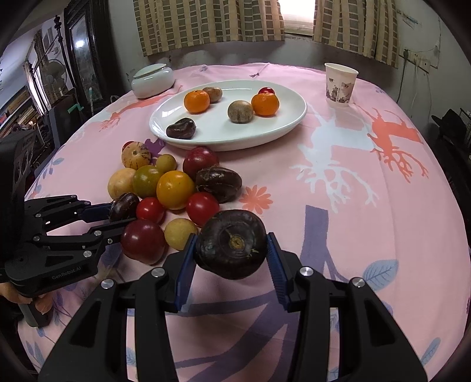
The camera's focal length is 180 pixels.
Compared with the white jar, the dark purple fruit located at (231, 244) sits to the right in the photo.
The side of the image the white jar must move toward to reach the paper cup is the right.
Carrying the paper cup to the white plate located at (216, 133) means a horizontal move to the left in the frame.
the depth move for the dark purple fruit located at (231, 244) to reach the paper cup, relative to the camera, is farther
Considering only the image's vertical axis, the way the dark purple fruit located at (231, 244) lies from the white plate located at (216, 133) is down.
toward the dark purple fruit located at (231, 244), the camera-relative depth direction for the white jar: closer
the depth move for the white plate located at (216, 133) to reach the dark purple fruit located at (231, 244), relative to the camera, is closer
